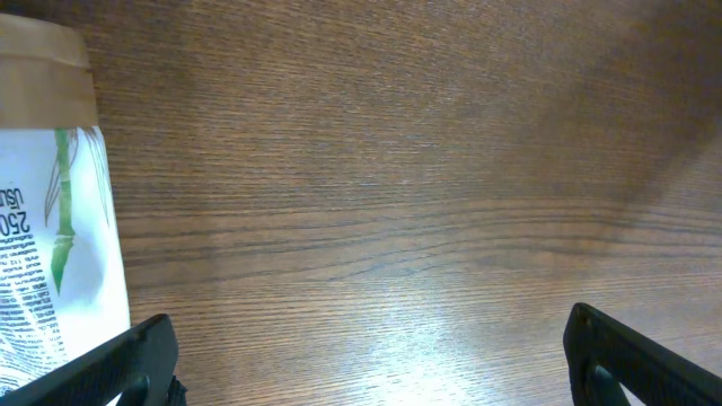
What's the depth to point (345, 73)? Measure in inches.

about 6.4 inches

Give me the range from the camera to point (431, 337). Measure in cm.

about 20.5 centimeters

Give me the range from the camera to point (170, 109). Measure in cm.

about 14.1 centimeters

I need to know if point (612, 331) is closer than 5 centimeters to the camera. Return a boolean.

false

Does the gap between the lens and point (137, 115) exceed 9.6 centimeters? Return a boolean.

true

